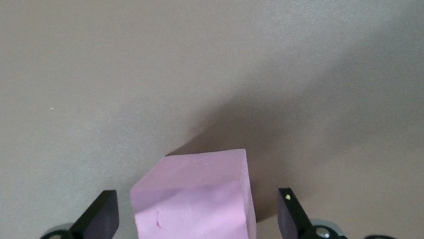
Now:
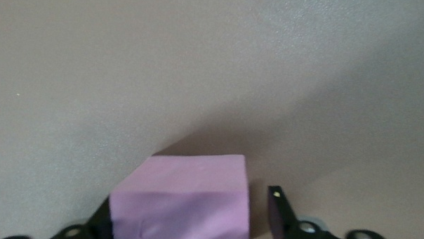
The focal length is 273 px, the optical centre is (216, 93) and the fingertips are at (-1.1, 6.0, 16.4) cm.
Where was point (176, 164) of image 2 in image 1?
[185, 161]
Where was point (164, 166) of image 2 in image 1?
[175, 165]
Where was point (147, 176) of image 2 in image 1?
[159, 174]
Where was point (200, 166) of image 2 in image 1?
[205, 162]
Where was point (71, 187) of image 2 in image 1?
[101, 184]
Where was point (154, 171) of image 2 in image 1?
[166, 170]
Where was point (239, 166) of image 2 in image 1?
[239, 160]
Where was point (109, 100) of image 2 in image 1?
[127, 108]
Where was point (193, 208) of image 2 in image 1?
[198, 201]
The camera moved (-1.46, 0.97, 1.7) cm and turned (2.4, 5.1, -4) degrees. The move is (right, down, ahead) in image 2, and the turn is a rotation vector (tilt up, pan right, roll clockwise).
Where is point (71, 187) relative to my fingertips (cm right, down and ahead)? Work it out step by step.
Match in image 1: (101, 184)
Lens distortion: small
With the camera's turn undone = (101, 184) rotated by (-2.4, -5.1, 4) degrees = (62, 192)
Parallax in x = 62 - 71 = -9 px, too small to triangulate
Depth by eye ~ 18.6 cm
Right of the camera = (x - centre x) * depth / focal length = (71 - 216) * 18.6 / 273 = -9.9 cm
Down from the camera = (y - centre y) * depth / focal length = (187 - 93) * 18.6 / 273 = 6.4 cm
From the fingertips = (right, down, depth) - fingertips = (-9.9, 6.4, 18.6) - (-1.1, 6.0, 16.4) = (-8.8, 0.4, 2.2) cm
Is that point where the fingertips would close? no
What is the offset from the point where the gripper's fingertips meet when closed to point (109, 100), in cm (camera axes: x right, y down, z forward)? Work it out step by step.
Match in image 1: (127, 108)
Lens distortion: small
With the camera's turn undone = (127, 108) rotated by (-2.4, -5.1, 4) degrees = (98, 113)
Parallax in y = 113 - 100 = 13 px
Pixels from centre = 113 - 93 = 20 px
Depth = (focal length * move down - pixels from centre * move ahead) / parallax = (273 * 0.97 - 20 * 1.7) / 13 = (264.81 - 34) / 13 = 230.81 / 13 = 17.8 cm
Right of the camera = (x - centre x) * depth / focal length = (109 - 216) * 17.8 / 273 = -7.0 cm
Down from the camera = (y - centre y) * depth / focal length = (100 - 93) * 17.8 / 273 = 0.5 cm
From the fingertips = (right, down, depth) - fingertips = (-7.0, 0.5, 17.8) - (-1.1, 6.0, 16.4) = (-5.9, -5.5, 1.4) cm
Is that point where the fingertips would close? no
